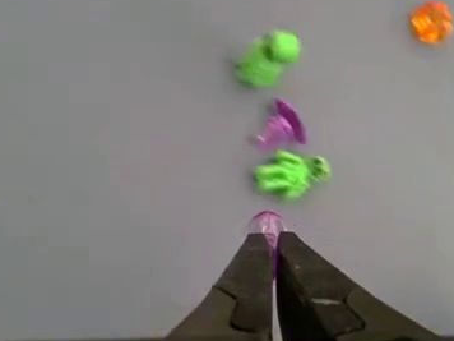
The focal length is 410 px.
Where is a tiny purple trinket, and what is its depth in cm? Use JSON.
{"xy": [285, 130], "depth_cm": 19.9}
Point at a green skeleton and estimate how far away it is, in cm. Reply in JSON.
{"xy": [287, 176], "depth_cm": 18.6}
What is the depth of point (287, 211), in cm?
20.0
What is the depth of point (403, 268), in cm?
22.8
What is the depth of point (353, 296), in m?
0.072
